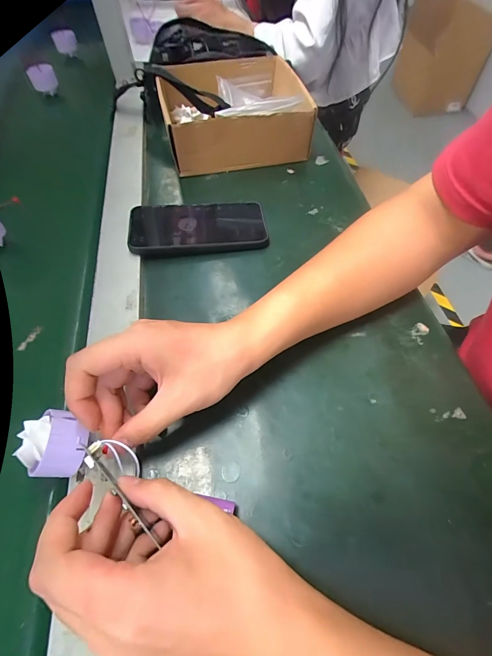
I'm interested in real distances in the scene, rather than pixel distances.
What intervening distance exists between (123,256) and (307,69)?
56.6 cm

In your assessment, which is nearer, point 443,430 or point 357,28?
point 443,430

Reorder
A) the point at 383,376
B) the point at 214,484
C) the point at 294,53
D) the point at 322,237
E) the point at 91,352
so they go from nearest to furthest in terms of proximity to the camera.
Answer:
the point at 91,352, the point at 214,484, the point at 383,376, the point at 322,237, the point at 294,53

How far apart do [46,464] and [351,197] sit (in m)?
0.441

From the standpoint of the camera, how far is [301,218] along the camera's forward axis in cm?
41.9

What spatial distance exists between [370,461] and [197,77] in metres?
0.586

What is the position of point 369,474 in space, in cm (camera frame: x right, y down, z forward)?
(9.6, 11.4, 24.8)

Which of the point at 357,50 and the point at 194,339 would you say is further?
the point at 357,50

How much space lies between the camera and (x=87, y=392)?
21.1 centimetres

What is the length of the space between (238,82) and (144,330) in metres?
0.521

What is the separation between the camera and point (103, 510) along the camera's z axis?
190mm

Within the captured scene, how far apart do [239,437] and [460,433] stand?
0.183m

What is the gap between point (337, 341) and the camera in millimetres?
316

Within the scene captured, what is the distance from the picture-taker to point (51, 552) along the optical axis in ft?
0.484

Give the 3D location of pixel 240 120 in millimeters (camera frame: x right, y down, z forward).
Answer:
(-8, -267, 410)

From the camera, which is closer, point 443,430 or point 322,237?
point 443,430

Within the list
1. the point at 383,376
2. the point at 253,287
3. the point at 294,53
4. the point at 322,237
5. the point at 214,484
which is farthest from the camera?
the point at 294,53

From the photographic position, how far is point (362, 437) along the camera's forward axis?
264 millimetres

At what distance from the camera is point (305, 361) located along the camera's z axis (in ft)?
0.994

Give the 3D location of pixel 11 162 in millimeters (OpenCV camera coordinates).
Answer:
(-483, -340, 656)

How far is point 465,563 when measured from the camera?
8.44 inches

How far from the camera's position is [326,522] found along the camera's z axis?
0.228 meters

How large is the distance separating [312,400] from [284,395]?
0.081ft
